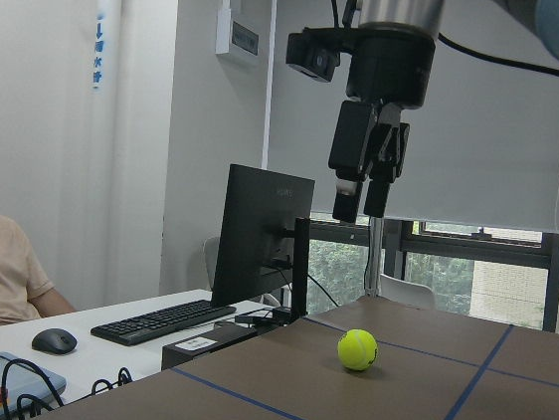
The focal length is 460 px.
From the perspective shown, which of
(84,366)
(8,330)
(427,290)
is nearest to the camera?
(84,366)

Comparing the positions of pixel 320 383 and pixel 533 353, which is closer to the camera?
pixel 320 383

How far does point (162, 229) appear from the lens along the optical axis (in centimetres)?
221.6

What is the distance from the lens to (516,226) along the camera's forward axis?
2.216m

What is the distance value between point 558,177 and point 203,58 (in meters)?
1.831

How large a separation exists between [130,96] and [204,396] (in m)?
1.992

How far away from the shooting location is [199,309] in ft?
4.608

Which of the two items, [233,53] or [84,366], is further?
[233,53]

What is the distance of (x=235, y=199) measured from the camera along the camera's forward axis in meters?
1.007

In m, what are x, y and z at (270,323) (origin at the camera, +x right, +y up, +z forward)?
(-0.025, -0.296, 1.197)

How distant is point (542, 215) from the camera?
2166 millimetres

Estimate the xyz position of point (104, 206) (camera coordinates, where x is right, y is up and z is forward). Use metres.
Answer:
(-0.881, 0.017, 2.345)

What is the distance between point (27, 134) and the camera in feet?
7.148

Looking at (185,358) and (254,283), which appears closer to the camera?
(185,358)

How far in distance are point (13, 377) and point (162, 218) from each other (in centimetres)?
142.6

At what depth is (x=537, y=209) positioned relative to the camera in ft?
7.144

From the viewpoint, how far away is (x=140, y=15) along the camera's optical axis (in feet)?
7.618

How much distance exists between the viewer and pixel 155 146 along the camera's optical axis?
2.254 metres

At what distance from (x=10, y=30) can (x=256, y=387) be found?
212.1 cm

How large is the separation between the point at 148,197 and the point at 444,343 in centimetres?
166.8

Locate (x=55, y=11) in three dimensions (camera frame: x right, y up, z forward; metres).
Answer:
(-1.082, 0.958, 2.251)

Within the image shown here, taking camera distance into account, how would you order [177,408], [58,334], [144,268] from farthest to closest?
[144,268] → [58,334] → [177,408]

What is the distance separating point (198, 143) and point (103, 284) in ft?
2.834
